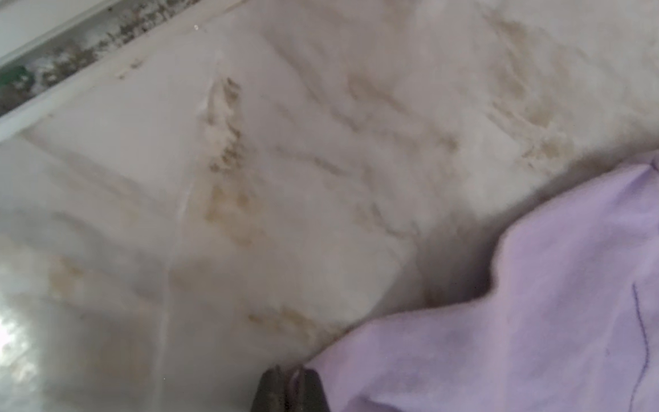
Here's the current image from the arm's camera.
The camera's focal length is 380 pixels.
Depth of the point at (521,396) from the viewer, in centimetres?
13.0 cm

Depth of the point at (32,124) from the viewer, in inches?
2.7 in

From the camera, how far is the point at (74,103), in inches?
2.8 in

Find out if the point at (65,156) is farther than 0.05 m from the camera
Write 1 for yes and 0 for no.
1

